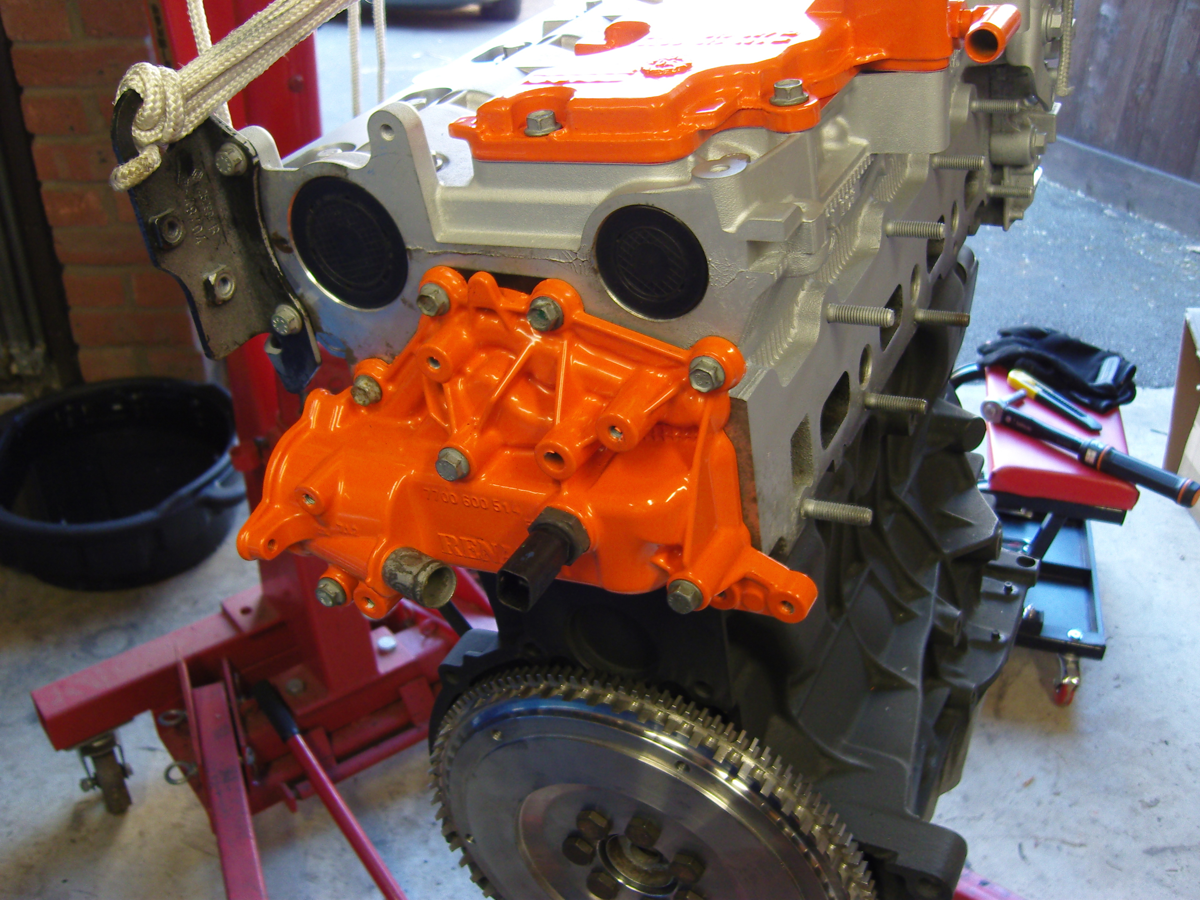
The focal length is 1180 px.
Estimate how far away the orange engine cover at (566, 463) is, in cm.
44.7
